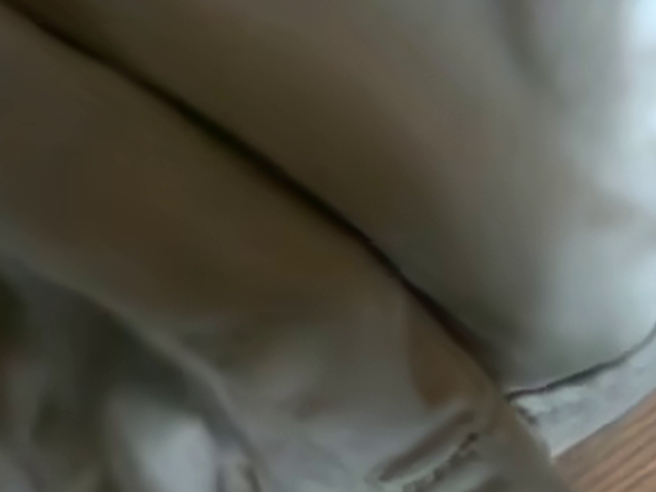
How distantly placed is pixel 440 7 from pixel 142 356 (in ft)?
0.19

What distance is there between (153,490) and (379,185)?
0.05 metres

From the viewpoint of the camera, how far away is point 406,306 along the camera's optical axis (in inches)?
3.55

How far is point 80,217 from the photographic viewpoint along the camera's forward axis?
84mm

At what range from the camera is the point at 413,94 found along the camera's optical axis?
0.08 meters

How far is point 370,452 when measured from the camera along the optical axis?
8.7 cm

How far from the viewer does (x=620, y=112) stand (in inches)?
3.22

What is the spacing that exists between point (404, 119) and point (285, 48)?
0.01 metres

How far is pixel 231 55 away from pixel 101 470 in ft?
0.19

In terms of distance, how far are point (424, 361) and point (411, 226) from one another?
0.02 m

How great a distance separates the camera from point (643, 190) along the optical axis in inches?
3.41

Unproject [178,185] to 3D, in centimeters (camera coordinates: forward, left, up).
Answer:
(8.5, 1.6, 0.6)

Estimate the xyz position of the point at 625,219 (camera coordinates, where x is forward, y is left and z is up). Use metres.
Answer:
(0.088, -0.037, 0.003)

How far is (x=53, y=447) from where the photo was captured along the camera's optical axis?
102 mm

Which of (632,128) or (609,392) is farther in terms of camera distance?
(609,392)

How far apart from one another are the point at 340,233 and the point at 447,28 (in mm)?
27

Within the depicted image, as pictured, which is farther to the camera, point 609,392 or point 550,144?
point 609,392

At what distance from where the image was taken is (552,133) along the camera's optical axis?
0.273 feet

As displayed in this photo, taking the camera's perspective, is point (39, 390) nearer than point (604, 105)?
No

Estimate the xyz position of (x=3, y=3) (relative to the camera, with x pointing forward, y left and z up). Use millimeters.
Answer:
(86, 33, 25)

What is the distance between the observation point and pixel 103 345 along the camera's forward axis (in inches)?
3.97
